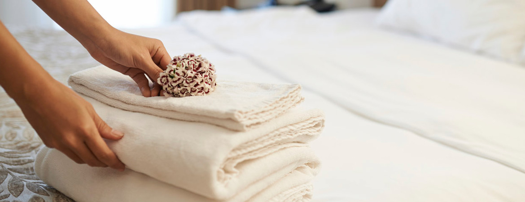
<question>What's the distance from my viewpoint to the spot at pixel <228, 151>? Use m.</question>
<answer>The depth is 0.689 m.</answer>
<question>Please compare the spot at pixel <79, 31> and the top folded towel seen at <202, 109> and say which is nearer to the camera.</question>
<answer>The top folded towel seen at <202, 109> is closest.</answer>
<question>Estimate the camera's range to the dried flower ball. Use m.</question>
<answer>Roughly 0.809 m from the viewpoint.</answer>
<question>Please report the distance between the lens and the spot at pixel <85, 128>. Use m.</question>
<answer>Approximately 0.702 m.</answer>
<question>Need depth of the spot at pixel <266, 137> from the camera. Use m.</question>
<answer>That's 0.749 m.</answer>
